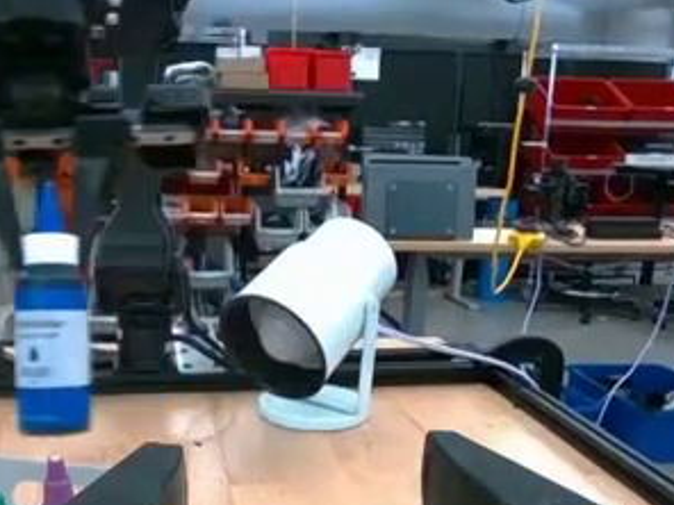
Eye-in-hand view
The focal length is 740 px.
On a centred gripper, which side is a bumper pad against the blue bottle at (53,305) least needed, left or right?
right

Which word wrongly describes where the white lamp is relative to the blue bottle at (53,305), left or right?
left

